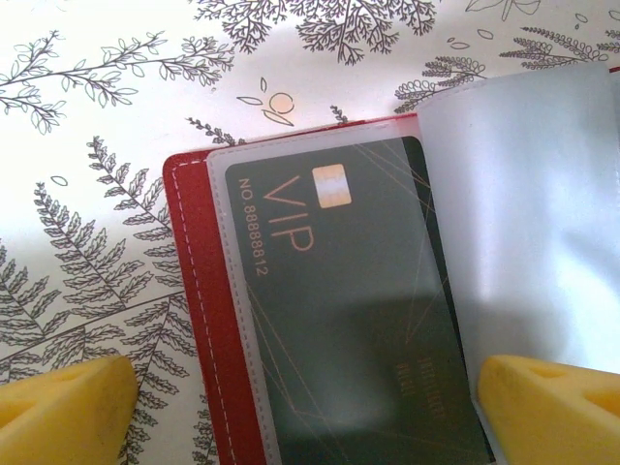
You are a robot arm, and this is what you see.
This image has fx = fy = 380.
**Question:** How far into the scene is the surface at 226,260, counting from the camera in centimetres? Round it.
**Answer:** 9cm

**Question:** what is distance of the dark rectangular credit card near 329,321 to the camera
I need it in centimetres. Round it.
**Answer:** 9cm

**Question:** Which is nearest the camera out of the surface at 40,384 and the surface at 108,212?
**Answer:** the surface at 40,384

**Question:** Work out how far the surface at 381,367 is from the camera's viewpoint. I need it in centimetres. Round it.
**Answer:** 9cm

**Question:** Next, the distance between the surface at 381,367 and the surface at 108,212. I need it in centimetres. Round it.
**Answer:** 8cm

